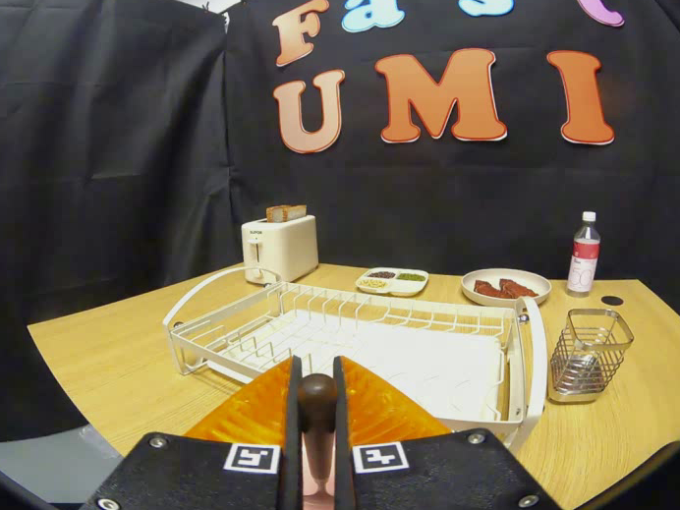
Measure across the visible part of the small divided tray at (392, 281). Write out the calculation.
True size ~ 15.5 cm
Edge pixels: (358, 278), (426, 285)
Apparent size = sqrt((426 - 358)**2 + (285 - 278)**2) = 68 px
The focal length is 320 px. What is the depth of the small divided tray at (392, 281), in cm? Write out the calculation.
Depth = focal length * true size / apparent size = 320 * 15.5 / 68 = 72.9 cm
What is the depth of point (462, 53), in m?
0.693
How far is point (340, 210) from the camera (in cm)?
98.9
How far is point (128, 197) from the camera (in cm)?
92.9
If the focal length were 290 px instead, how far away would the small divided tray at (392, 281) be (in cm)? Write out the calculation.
Depth = focal length * true size / apparent size = 290 * 15.5 / 68 = 66.1 cm
